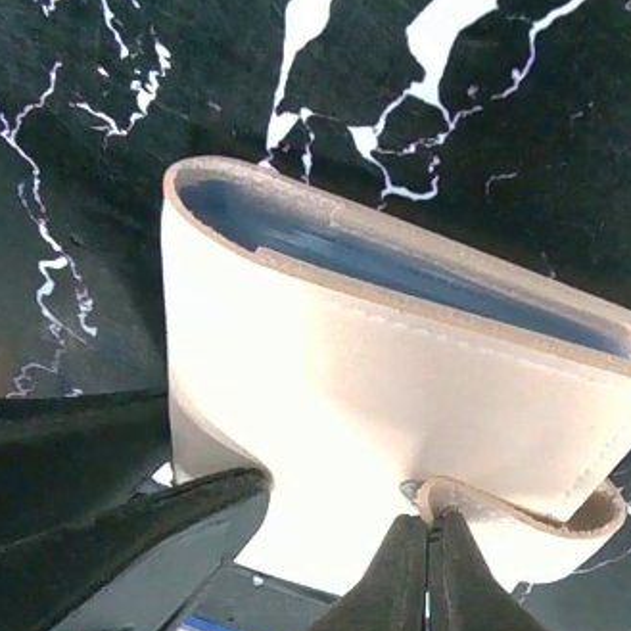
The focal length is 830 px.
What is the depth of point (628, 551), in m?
0.18
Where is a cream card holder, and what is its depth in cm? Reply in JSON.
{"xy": [399, 371], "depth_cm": 12.5}
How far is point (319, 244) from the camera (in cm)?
11.7
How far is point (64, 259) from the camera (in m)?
0.14
